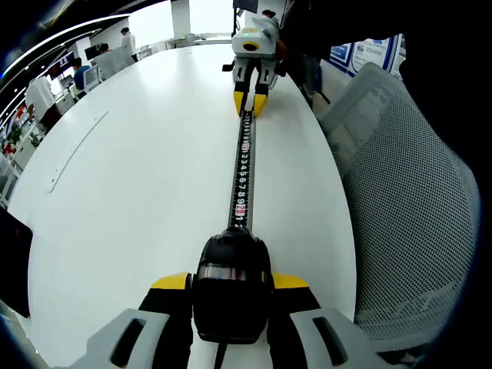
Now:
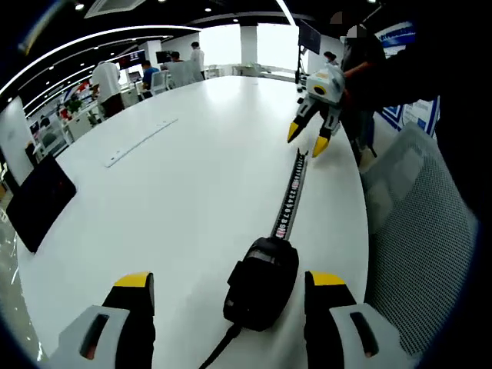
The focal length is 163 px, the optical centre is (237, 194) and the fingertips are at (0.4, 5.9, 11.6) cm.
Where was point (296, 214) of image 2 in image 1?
[254, 181]
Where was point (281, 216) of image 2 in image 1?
[237, 188]
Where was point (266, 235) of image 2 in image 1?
[220, 228]
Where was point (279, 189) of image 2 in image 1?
[229, 157]
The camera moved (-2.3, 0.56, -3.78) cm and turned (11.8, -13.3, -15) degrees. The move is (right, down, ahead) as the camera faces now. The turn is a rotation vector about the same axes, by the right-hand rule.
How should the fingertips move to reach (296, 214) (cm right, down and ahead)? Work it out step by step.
Match in image 1: (254, 181)
Lens distortion: too large to triangulate
Estimated depth ≈ 23.8 cm
Right of the camera ≈ 9.0 cm
Down from the camera ≈ 3.1 cm
Offset = (right, down, depth) - fingertips = (9.0, 3.1, 23.8) - (0.4, 5.9, 11.6) = (8.6, -2.8, 12.2) cm
Between the fingers? no
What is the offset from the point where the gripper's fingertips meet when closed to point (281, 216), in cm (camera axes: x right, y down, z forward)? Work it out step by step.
Match in image 1: (237, 188)
Lens distortion: too large to triangulate
Estimated depth ≈ 23.5 cm
Right of the camera ≈ 6.6 cm
Down from the camera ≈ 3.3 cm
Offset = (right, down, depth) - fingertips = (6.6, 3.3, 23.5) - (0.4, 5.9, 11.6) = (6.2, -2.6, 11.9) cm
Between the fingers? no
